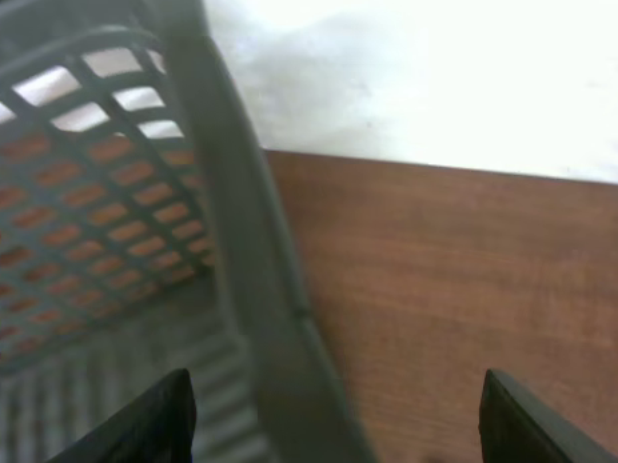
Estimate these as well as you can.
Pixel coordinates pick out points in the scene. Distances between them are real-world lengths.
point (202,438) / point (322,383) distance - 11.4 inches
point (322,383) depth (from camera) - 3.2 inches
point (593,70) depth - 10.5 inches
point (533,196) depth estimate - 14.7 inches
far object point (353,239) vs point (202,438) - Point (353,239)
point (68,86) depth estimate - 8.6 inches
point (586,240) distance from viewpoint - 13.6 inches
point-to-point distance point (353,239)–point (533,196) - 6.6 inches
